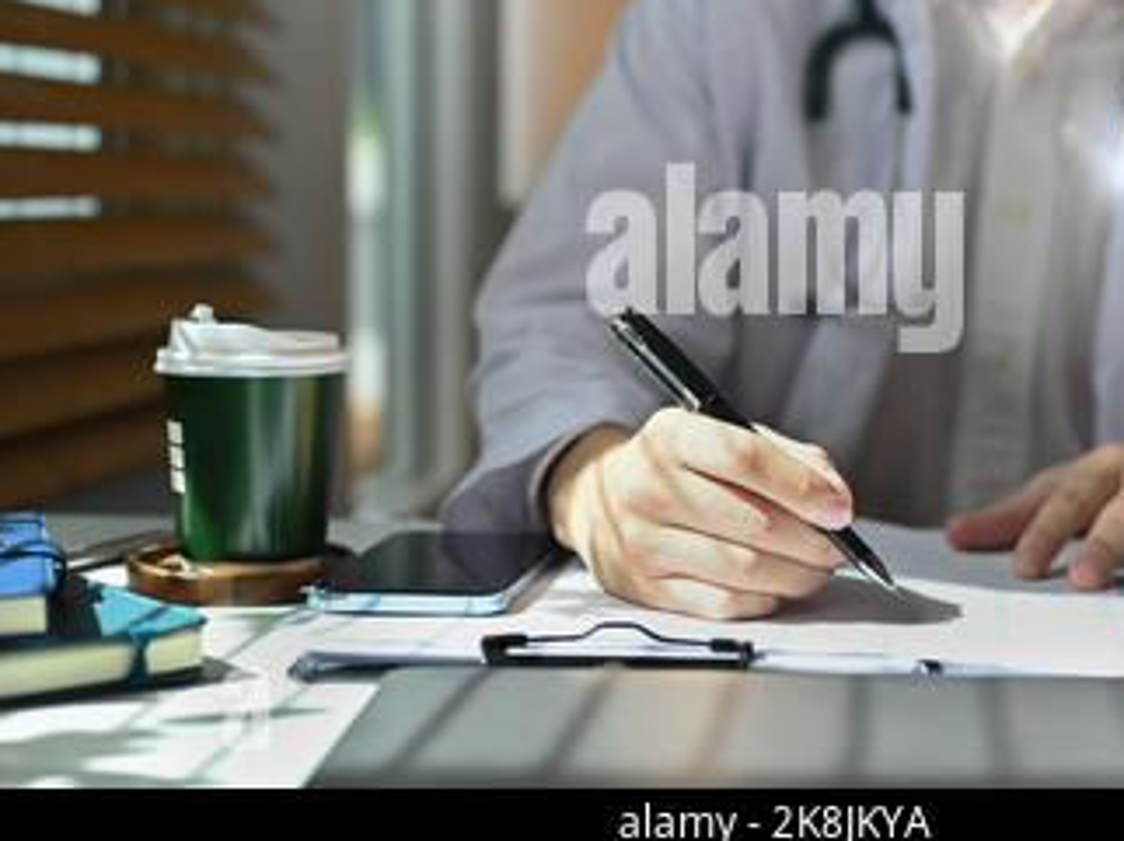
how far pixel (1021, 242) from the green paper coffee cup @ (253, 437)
My estimate is 50.2 cm.
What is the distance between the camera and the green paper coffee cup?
Estimated at 113.8 cm.
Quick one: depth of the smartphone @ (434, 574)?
Around 121.0 cm.
